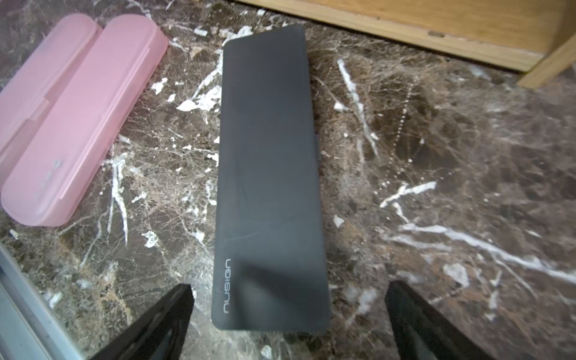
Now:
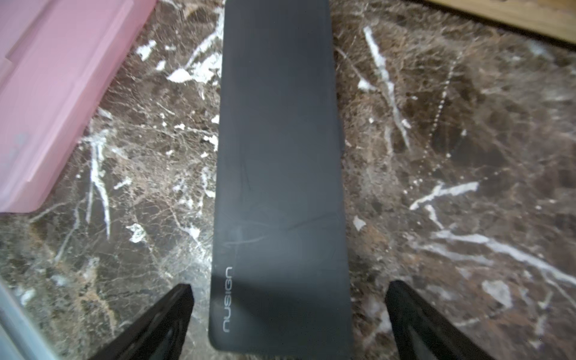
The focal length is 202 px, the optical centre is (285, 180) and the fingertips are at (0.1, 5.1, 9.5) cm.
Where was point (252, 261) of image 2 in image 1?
[246, 253]
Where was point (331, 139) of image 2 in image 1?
[309, 151]
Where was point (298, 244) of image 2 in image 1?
[283, 237]
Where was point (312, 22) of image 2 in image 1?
[292, 60]
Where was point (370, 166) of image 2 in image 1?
[346, 172]
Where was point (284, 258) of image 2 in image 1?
[272, 249]
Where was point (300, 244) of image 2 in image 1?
[285, 237]
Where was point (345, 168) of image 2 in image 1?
[325, 175]
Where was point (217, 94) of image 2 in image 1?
[219, 119]
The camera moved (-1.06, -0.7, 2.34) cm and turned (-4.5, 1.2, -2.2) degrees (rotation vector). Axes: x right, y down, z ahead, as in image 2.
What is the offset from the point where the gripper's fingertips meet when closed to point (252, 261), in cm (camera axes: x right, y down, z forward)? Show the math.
Match in image 1: (246, 253)
Lens distortion: small
Without the rotation = (246, 253) rotated by (4.5, -1.2, 2.2) degrees = (240, 234)
Parallax in y = 234 - 261 = -27 px
Pixels from centre = 234 - 180 = 54 px
Depth = (focal length × move down - pixels from centre × move ahead) / parallax = (202 × (-0.7) - 54 × 2.34) / (-27) = (-141.4 - 126.36) / (-27) = -267.76 / (-27) = 9.9 cm
Right of the camera ≈ -1.6 cm
Down from the camera ≈ 3.7 cm
From the fingertips = (right, down, depth) - fingertips = (-1.6, 3.7, 9.9) - (0.1, 5.1, 9.5) = (-1.7, -1.4, 0.4) cm
Would the fingertips close on that exact spot? maybe
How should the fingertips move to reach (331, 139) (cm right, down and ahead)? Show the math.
Match in image 1: (309, 151)
Lens distortion: small
Without the rotation = (309, 151) rotated by (4.5, -1.2, 2.2) degrees = (306, 136)
Parallax in x = 306 - 331 = -25 px
Pixels from centre = 306 - 285 = 21 px
Depth = (focal length × move right - pixels from centre × move ahead) / parallax = (202 × (-1.06) - 21 × 2.34) / (-25) = (-214.12 - 49.14) / (-25) = -263.26 / (-25) = 10.5 cm
Right of the camera = (x - centre x) × depth / focal length = (331 - 285) × 10.5 / 202 = 2.4 cm
Down from the camera = (y - centre y) × depth / focal length = (139 - 180) × 10.5 / 202 = -2.1 cm
From the fingertips = (right, down, depth) - fingertips = (2.4, -2.1, 10.5) - (0.1, 5.1, 9.5) = (2.3, -7.2, 1.0) cm
Would the fingertips close on that exact spot? no
